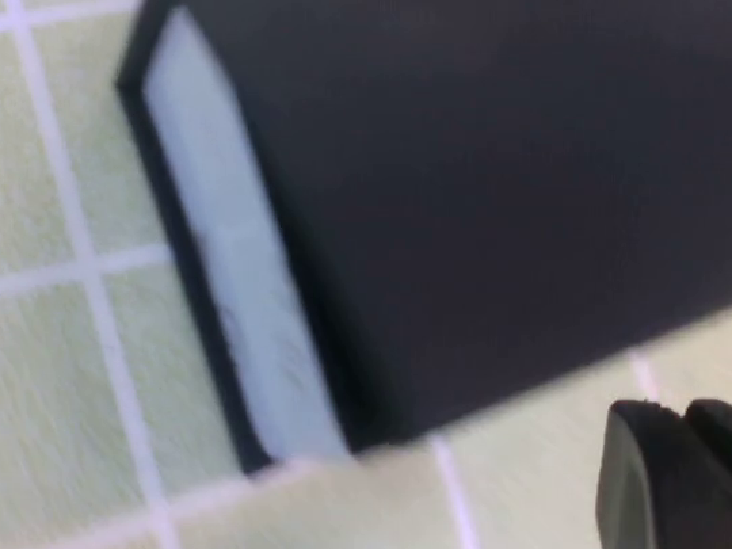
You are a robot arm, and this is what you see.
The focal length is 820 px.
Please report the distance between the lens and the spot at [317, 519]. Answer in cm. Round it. 14cm.
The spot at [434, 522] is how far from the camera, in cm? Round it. 14cm.
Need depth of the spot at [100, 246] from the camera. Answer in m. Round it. 0.14m.
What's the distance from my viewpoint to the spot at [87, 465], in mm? 127mm.
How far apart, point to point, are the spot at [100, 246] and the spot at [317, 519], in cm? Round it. 6cm.
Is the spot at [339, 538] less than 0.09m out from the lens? Nope.
